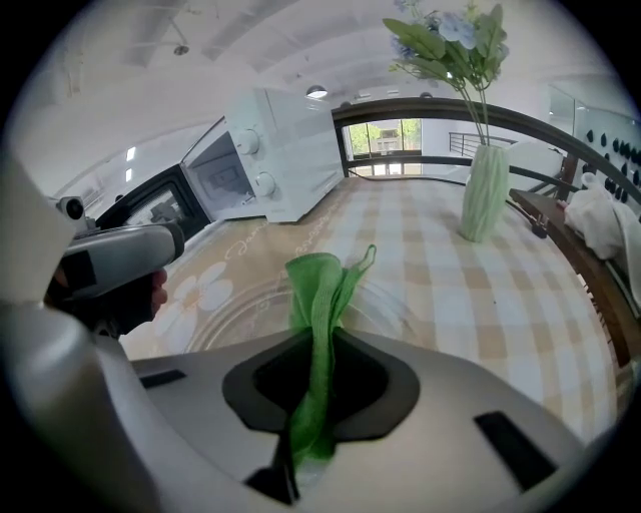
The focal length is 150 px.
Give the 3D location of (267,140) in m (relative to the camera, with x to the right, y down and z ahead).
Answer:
(-0.085, -0.174, 0.191)

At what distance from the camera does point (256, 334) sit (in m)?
0.14

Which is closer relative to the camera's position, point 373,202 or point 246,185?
point 373,202

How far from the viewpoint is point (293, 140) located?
0.769 ft

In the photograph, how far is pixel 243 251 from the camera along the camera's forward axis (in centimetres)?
27.8

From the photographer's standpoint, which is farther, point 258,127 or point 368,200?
point 368,200

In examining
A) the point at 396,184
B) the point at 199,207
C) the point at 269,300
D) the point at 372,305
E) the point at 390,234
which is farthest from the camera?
the point at 199,207

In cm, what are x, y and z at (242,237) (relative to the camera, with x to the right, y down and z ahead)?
(-19.0, -3.9, 33.0)

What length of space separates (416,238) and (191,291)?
38.5 centimetres

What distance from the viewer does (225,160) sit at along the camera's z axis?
472mm

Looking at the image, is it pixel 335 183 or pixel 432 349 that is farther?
pixel 335 183

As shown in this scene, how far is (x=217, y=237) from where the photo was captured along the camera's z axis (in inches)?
14.98

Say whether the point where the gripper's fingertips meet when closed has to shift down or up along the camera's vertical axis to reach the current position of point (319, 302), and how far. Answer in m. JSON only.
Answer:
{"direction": "up", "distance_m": 0.019}

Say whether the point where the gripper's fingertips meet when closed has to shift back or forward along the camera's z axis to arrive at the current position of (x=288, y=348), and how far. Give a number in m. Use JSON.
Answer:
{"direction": "back", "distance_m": 0.032}

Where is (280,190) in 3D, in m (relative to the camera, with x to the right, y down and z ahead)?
(-0.075, -0.112, 0.249)

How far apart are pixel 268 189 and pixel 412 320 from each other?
0.27 m

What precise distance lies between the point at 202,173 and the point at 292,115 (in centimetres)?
40.7

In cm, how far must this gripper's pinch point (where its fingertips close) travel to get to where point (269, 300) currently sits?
8.7

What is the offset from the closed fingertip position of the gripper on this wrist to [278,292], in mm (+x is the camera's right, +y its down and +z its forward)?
(-48, -7, 72)

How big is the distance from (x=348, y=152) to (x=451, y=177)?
428 mm

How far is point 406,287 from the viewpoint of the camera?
0.14 metres

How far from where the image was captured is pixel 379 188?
376 millimetres

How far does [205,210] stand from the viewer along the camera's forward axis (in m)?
0.45

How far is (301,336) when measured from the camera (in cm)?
9.2

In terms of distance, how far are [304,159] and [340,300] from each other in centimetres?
28.1

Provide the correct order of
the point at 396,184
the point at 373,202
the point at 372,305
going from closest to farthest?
1. the point at 372,305
2. the point at 373,202
3. the point at 396,184

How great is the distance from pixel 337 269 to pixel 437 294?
0.348 ft
